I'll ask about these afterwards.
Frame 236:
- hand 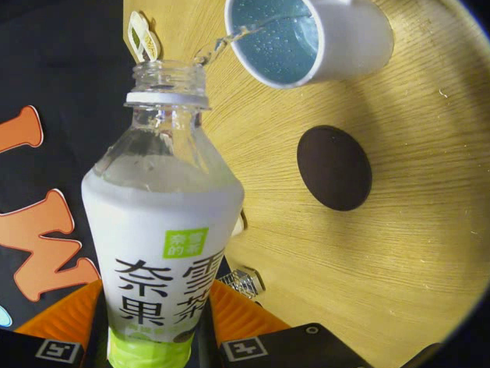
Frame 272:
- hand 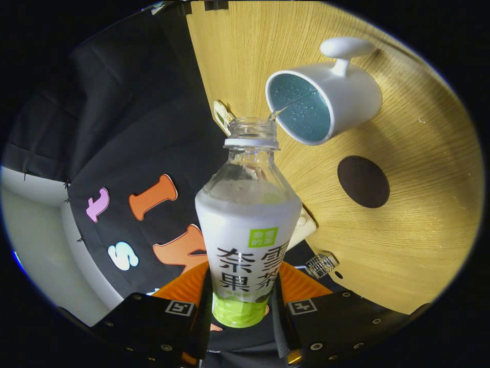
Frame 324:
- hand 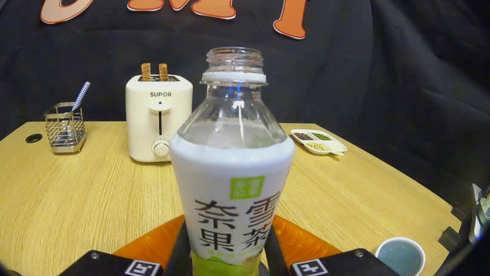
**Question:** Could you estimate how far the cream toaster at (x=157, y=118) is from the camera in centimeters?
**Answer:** About 26.5 cm.

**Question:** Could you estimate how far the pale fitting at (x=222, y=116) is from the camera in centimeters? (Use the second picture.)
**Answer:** About 57.1 cm.

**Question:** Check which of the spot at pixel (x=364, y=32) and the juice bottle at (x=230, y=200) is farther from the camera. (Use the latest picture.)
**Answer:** The spot at pixel (x=364, y=32).

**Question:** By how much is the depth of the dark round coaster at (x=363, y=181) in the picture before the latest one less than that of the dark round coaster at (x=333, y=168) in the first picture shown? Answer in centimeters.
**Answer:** 4.6 cm.

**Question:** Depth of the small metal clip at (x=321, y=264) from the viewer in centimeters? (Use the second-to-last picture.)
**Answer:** About 43.7 cm.

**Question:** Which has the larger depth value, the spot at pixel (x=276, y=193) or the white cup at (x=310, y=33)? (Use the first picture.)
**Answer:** The spot at pixel (x=276, y=193).

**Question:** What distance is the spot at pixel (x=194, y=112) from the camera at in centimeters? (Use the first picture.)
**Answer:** About 8.2 cm.

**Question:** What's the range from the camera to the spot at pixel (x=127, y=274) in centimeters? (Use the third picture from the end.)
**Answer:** About 7.6 cm.

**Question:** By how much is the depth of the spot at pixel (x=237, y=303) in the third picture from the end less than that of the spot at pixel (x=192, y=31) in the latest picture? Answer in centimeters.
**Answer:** 33.9 cm.

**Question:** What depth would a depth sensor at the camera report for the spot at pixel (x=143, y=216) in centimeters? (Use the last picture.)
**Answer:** About 17.2 cm.

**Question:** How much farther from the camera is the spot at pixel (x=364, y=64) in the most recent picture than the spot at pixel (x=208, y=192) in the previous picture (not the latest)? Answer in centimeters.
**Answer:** 72.2 cm.

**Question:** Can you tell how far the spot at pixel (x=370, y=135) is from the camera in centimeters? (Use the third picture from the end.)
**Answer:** About 18.8 cm.

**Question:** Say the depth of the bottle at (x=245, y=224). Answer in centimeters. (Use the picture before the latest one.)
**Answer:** About 6.9 cm.

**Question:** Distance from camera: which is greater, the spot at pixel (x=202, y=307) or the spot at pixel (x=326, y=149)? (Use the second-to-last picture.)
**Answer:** The spot at pixel (x=326, y=149).

